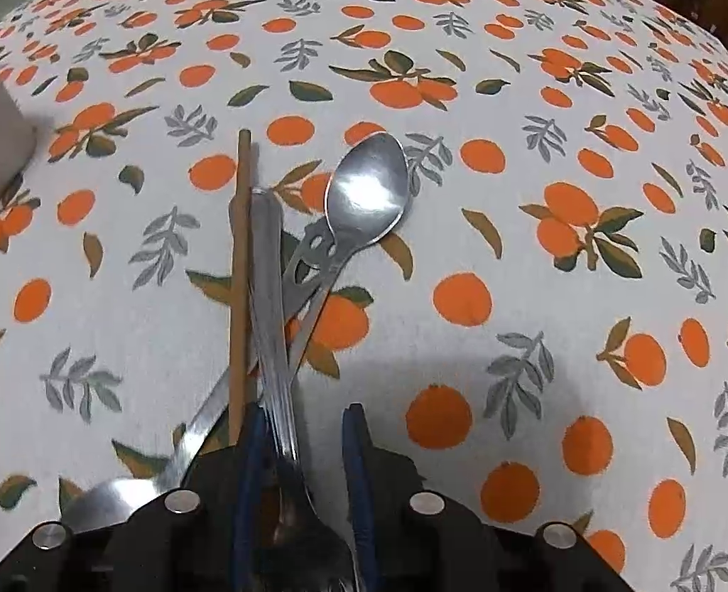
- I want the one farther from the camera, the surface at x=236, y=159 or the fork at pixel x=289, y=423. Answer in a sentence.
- Between the fork at pixel x=289, y=423 and the surface at x=236, y=159, the one that lies farther from the camera is the surface at x=236, y=159.
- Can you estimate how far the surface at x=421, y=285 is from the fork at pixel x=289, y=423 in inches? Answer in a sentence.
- As the crow flies, the fork at pixel x=289, y=423 to the surface at x=421, y=285 is 2.6 inches.
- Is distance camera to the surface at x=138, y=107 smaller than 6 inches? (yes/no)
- no
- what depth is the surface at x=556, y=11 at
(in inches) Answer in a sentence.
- The z-distance from the camera to the surface at x=556, y=11 is 11.0 inches.
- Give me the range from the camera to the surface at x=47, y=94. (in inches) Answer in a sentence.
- The distance between the lens and the surface at x=47, y=94 is 8.4 inches.
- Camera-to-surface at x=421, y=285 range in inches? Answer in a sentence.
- The camera sees the surface at x=421, y=285 at a depth of 6.0 inches.
